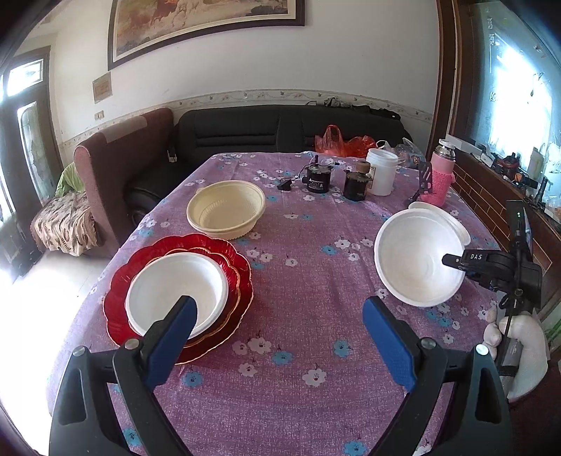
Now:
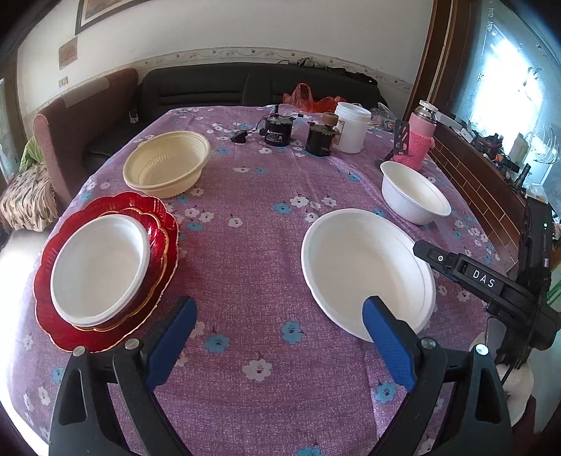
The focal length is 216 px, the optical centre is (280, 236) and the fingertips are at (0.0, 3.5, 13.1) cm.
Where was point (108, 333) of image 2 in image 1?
[186, 350]
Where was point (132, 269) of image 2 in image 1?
[211, 299]
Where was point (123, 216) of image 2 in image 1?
[196, 254]
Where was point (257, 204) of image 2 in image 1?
[308, 247]
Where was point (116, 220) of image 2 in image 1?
[190, 258]
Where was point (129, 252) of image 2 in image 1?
[204, 284]
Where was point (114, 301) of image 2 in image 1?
[197, 324]
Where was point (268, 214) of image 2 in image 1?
[318, 255]
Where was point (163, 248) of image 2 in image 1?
[235, 283]
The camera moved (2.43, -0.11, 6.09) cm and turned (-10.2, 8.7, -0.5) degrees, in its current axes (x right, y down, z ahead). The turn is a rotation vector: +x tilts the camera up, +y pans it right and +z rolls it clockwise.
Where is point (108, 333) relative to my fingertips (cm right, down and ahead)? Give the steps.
In image 1: (186, 350)
Lens distortion: too large to triangulate
Depth by eye ~ 12.8 cm
Right of the camera ~ -14.8 cm
Down from the camera ~ 8.4 cm
From the fingertips = (right, down, depth) - fingertips = (-14.8, 8.4, 12.8) - (0.0, 3.5, 13.1) = (-14.8, 4.9, -0.3) cm
Between the fingers? no
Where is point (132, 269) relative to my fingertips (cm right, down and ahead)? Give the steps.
In image 1: (211, 299)
Lens distortion: too large to triangulate
Depth by eye ~ 18.9 cm
Right of the camera ~ -15.7 cm
Down from the camera ~ 3.5 cm
From the fingertips = (right, down, depth) - fingertips = (-15.7, 3.5, 18.9) - (0.0, 3.5, 13.1) = (-15.7, 0.0, 5.8) cm
Between the fingers? no
